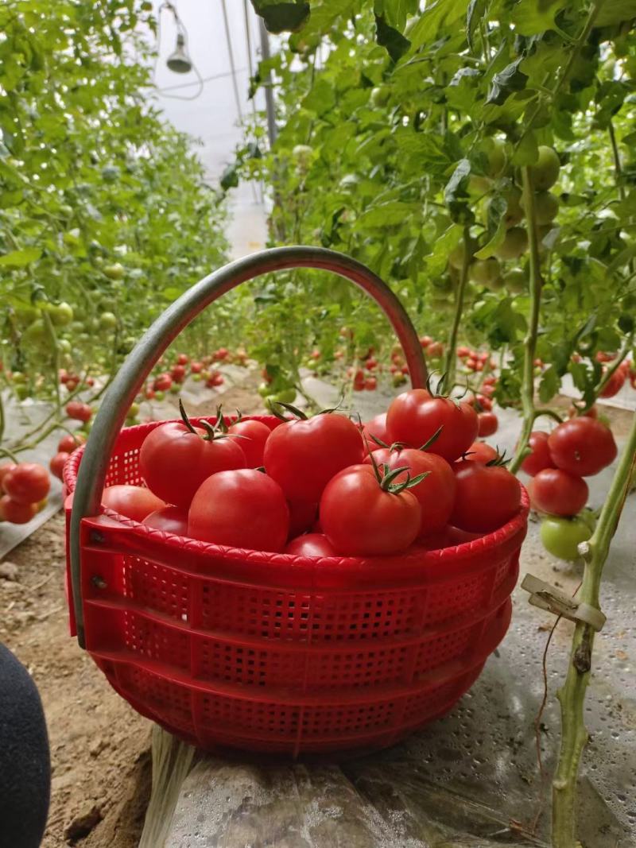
Estimate the distance from the camera to the red plastic basket. Measure in centimetres.
Answer:
55.4 cm
Report the depth value at the basket handle at (170, 331). Measure in centimetres.
Answer:
57.7 cm
What is the distance between the camera and the cluster of red tomatoes at (327, 481), in centimetres?
Answer:
63.9 cm
Of the tomato with green calyx at (186, 458) and the ripe red tomato at (367, 515), which sits deeper in the scene?
Answer:
the tomato with green calyx
Give me the range from the camera to the spot at (93, 572). Measure in centimetres.
Answer:
57.5 cm
Depth reading at the basket rim, in centimetres?
Answer:
53.0 cm
